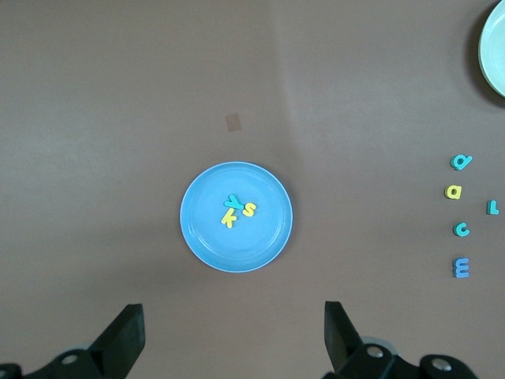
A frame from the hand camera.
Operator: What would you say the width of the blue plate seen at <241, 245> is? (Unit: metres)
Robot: I'd estimate 0.198 metres.
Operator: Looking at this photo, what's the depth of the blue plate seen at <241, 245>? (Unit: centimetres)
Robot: 56.0 centimetres.
